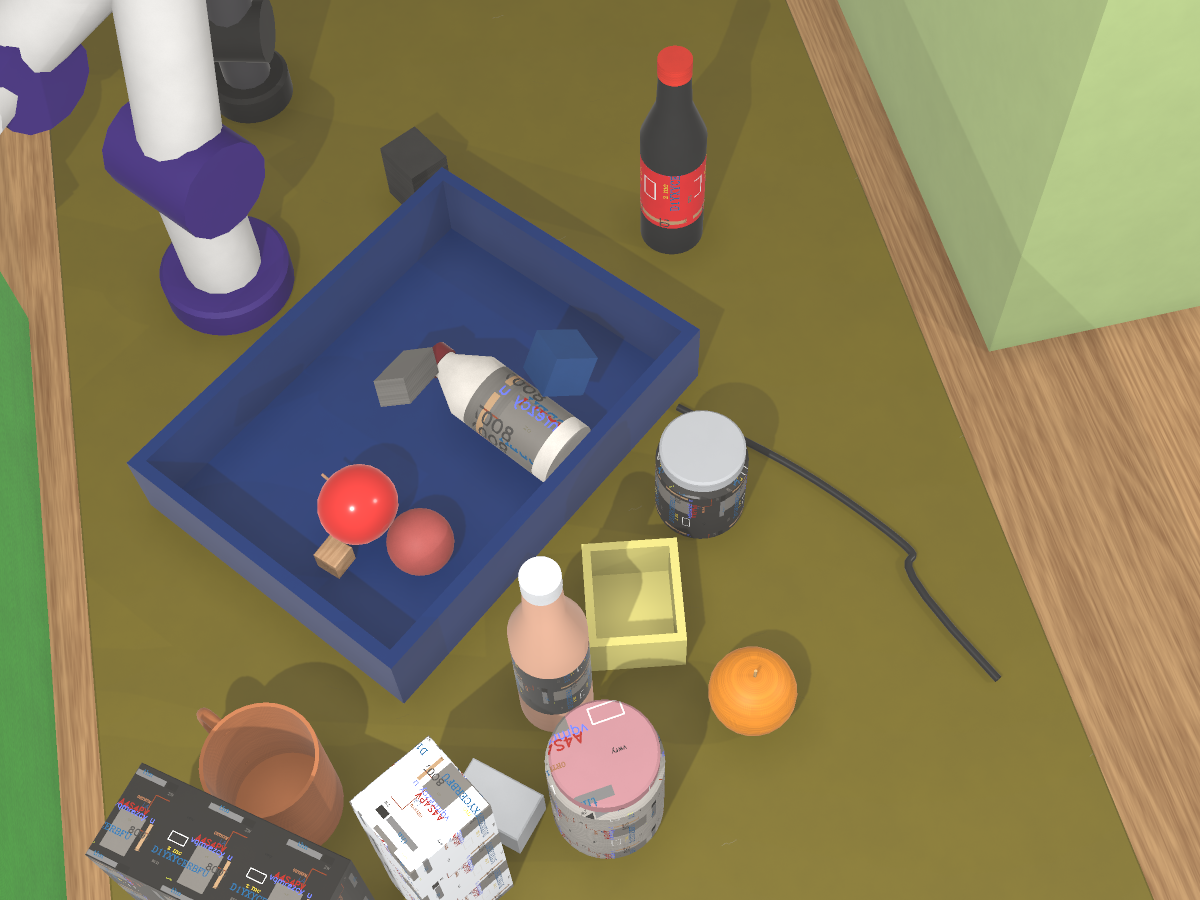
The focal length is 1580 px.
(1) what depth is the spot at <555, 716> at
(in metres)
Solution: 1.25
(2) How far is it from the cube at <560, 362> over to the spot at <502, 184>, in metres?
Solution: 0.30
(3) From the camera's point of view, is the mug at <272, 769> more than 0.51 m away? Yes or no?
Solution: Yes
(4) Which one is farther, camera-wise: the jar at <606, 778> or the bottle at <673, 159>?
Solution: bottle
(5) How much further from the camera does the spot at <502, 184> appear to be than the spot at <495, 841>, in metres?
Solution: 0.46
